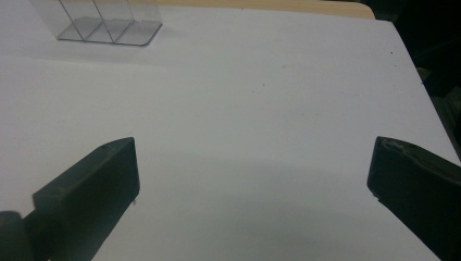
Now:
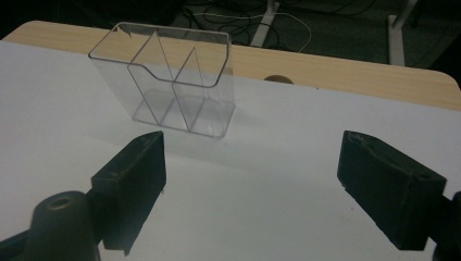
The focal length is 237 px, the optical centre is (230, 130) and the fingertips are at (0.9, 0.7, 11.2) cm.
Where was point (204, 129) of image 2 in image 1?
[129, 41]
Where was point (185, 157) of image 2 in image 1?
[108, 62]
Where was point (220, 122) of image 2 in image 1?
[145, 35]
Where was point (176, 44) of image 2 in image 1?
out of view
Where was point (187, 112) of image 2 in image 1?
[113, 30]
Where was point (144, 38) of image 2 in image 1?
out of view
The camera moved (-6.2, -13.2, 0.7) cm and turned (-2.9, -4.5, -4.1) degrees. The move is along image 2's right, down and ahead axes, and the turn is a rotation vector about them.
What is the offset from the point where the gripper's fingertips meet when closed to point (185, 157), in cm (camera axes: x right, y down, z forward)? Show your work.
In image 1: (108, 62)
Lens distortion: small
Corrected for the turn = (108, 62) rotated by (2.9, 4.5, 4.1) degrees = (134, 44)
Parallax in y = 44 - 157 = -113 px
Pixels from centre = 44 - 130 = -86 px
Depth = (focal length * move down - pixels from centre * move ahead) / parallax = (237 * (-13.2) - (-86) * 0.7) / (-113) = (-3128.4 - (-60.2)) / (-113) = -3068.2 / (-113) = 27.2 cm
Right of the camera = (x - centre x) * depth / focal length = (185 - 230) * 27.2 / 237 = -5.2 cm
Down from the camera = (y - centre y) * depth / focal length = (157 - 130) * 27.2 / 237 = 3.1 cm
Offset = (right, down, depth) - fingertips = (-5.2, 3.1, 27.2) - (0.9, 0.7, 11.2) = (-6.1, 2.4, 16.0) cm
Is that point where the fingertips would close? no
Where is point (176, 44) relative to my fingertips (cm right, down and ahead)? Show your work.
In image 1: out of view, so can't triangulate
Estimated depth ≈ 26.5 cm
Right of the camera = (x - centre x) * depth / focal length = (176 - 230) * 26.5 / 237 = -6.0 cm
Down from the camera = (y - centre y) * depth / focal length = (44 - 130) * 26.5 / 237 = -9.6 cm
Offset = (right, down, depth) - fingertips = (-6.0, -9.6, 26.5) - (0.9, 0.7, 11.2) = (-6.9, -10.3, 15.3) cm
Is that point where the fingertips would close? no
